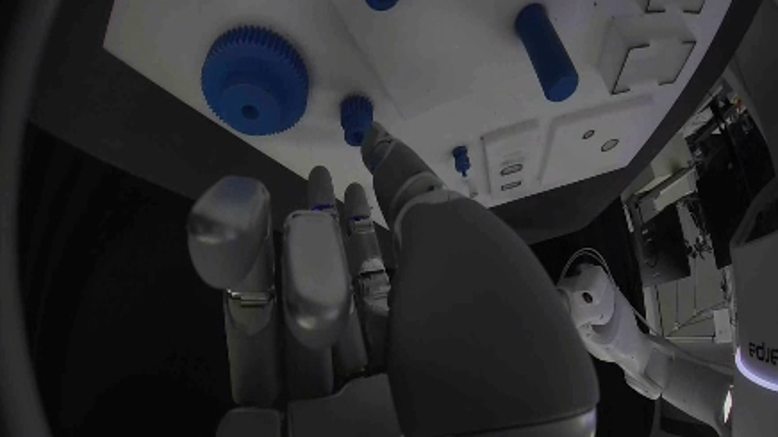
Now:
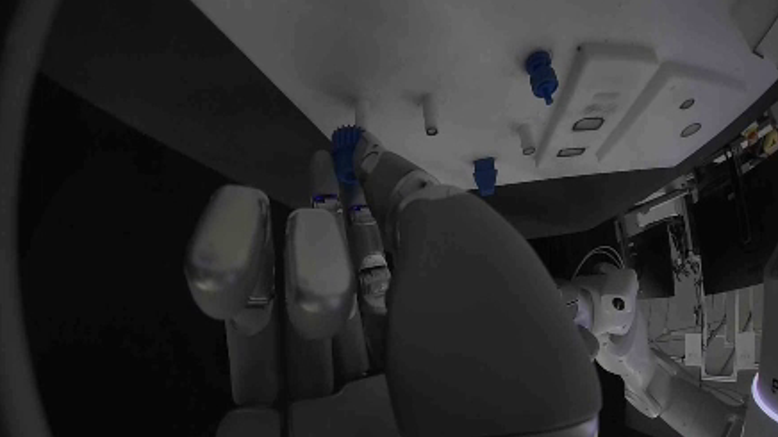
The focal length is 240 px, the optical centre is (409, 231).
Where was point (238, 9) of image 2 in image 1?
[298, 162]
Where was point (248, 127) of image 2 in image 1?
[301, 206]
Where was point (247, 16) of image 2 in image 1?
[302, 165]
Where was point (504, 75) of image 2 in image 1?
[442, 161]
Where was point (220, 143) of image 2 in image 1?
[281, 216]
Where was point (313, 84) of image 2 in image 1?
[338, 185]
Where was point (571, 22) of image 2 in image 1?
[469, 130]
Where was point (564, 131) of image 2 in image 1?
[496, 177]
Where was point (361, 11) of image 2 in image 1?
[358, 157]
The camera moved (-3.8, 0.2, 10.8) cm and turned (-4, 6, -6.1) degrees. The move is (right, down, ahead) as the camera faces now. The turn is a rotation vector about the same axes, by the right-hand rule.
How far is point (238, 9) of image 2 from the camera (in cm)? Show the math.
In image 1: (298, 162)
Lens distortion: too large to triangulate
Depth by eye ≈ 6.7 cm
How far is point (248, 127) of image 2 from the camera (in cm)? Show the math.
In image 1: (301, 206)
Lens distortion: too large to triangulate
Depth by eye ≈ 13.8 cm
